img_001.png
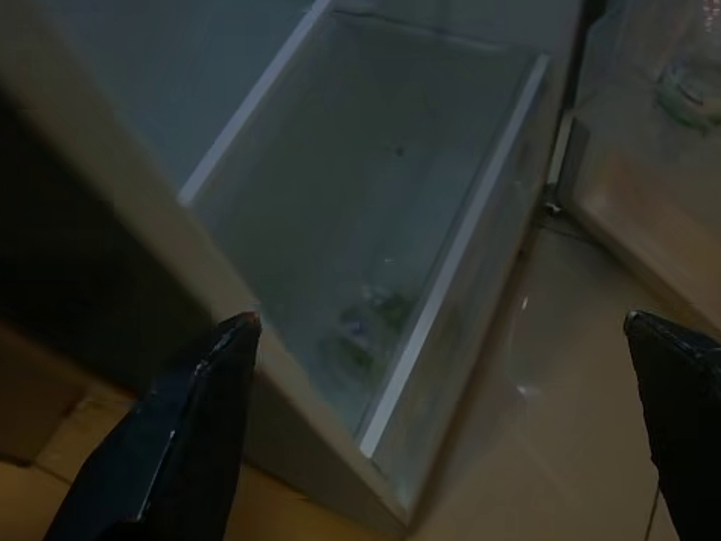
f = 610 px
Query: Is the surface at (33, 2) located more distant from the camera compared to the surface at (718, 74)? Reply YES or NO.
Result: NO.
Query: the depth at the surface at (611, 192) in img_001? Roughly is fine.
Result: The depth is 0.77 m.
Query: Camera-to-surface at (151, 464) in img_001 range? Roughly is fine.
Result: Estimated at 0.07 m.
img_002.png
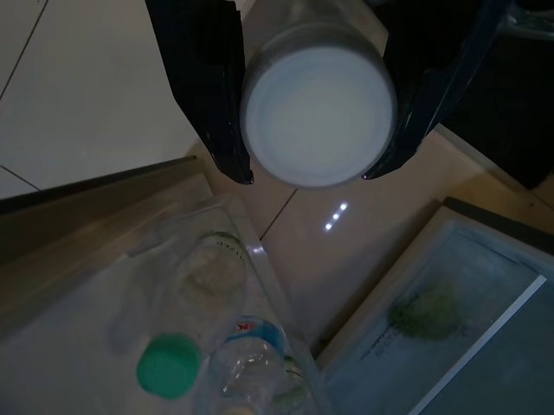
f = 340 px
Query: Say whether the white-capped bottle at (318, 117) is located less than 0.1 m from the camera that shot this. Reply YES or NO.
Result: YES.
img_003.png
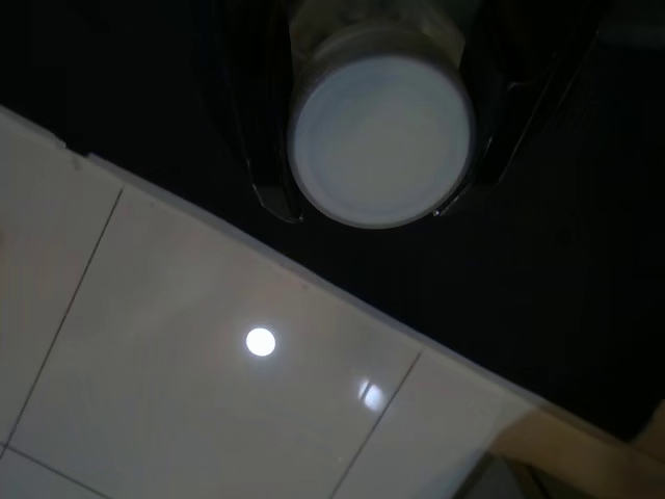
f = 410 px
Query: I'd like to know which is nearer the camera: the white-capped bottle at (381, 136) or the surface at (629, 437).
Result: The white-capped bottle at (381, 136) is nearer the lens.
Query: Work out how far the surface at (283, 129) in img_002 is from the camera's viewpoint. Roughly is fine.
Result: Its depth is about 0.08 m.
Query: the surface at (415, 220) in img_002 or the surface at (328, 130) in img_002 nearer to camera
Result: That would be the surface at (328, 130) in img_002.
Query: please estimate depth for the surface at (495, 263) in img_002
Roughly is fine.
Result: Around 0.53 m.
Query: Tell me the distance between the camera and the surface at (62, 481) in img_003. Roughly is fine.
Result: About 0.84 m from the camera.
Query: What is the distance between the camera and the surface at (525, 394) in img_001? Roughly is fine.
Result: Maybe 0.79 m.
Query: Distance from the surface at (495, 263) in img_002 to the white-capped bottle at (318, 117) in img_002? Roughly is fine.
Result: Roughly 0.57 m.
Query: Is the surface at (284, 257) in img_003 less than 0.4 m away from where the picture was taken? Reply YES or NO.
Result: NO.
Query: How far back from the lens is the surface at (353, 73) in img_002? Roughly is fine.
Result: Maybe 0.07 m.
